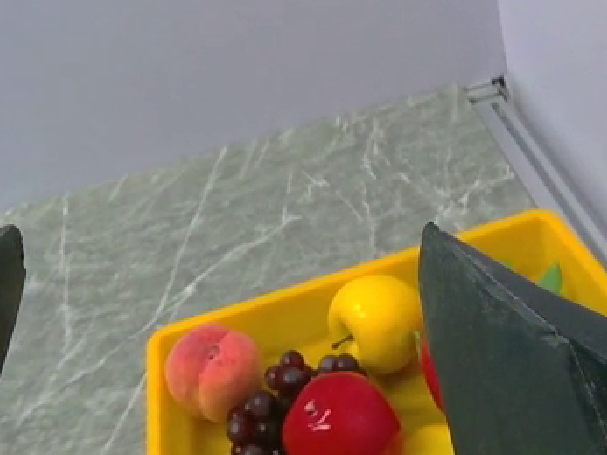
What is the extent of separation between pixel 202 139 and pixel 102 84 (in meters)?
0.155

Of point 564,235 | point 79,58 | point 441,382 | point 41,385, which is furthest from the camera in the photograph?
point 79,58

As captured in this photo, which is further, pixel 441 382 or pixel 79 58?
pixel 79 58

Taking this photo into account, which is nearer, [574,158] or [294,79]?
[574,158]

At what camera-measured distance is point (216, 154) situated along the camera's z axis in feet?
3.099

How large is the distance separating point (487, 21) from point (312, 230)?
1.198ft

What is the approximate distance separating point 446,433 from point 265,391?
5.34 inches

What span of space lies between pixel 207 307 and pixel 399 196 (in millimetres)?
244

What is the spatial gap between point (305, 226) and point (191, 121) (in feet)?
0.851

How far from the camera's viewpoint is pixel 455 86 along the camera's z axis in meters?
0.921

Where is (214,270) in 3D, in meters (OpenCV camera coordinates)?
(-0.099, 0.046, 0.762)

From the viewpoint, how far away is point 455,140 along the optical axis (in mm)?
831

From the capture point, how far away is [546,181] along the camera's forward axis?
755mm

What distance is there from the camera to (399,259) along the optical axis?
0.611 m

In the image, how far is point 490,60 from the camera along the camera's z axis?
91.4cm

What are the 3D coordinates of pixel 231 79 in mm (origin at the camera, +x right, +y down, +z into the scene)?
(-95, -196, 897)

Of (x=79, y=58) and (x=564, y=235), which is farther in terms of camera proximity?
(x=79, y=58)

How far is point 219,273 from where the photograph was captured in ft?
2.483

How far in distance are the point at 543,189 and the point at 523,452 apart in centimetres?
67.6

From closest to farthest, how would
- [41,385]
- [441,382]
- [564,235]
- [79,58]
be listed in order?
[441,382] < [564,235] < [41,385] < [79,58]

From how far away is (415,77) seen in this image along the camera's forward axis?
3.019 feet

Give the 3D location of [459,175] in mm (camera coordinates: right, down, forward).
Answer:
(172, -59, 780)

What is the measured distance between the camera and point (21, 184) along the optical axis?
966 millimetres
